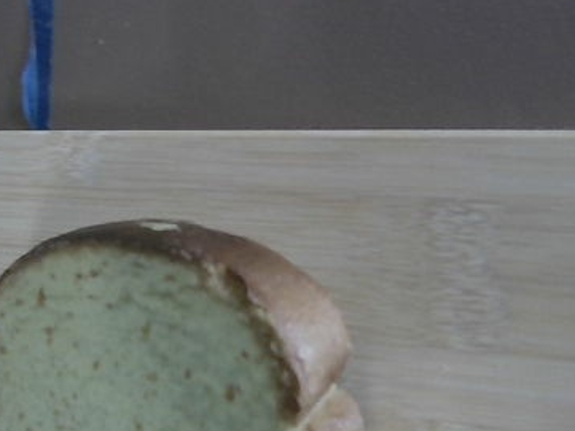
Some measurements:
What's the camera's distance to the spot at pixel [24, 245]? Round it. 0.22 metres.
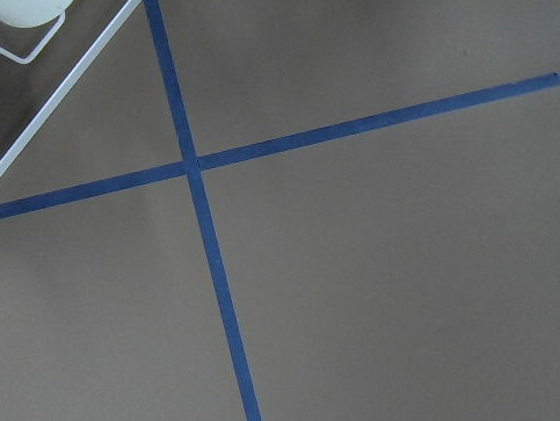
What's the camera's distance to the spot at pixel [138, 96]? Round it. 0.37 metres.
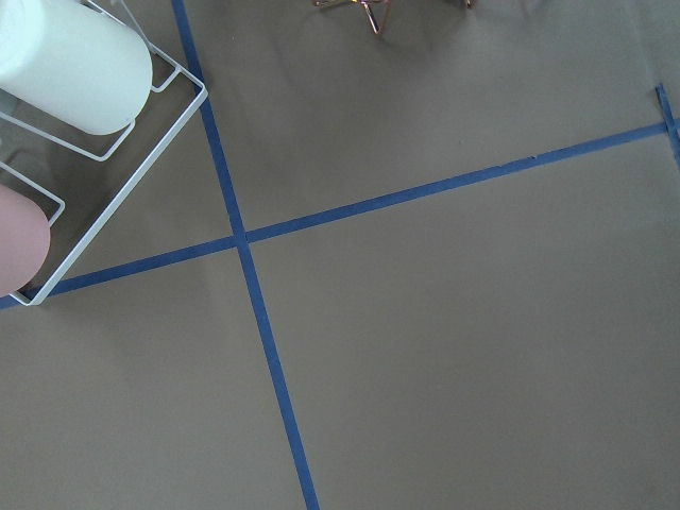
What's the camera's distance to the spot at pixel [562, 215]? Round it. 0.44 metres.
